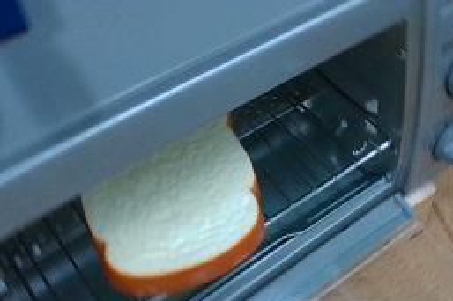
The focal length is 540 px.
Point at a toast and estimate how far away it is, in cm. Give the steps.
Pixel: (177, 215)
Endpoints: (100, 256), (256, 178)
Apparent size = √((256 - 100)² + (256 - 178)²) = 174 px
Actual size ≈ 9.9 cm
Distance from the camera = focal length × actual size / apparent size = 540 × 9.9 / 174 = 30.7 cm
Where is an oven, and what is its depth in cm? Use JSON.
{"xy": [141, 71], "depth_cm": 24.4}
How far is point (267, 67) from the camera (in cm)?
26.2
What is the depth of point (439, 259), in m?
0.470
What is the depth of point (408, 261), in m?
0.469
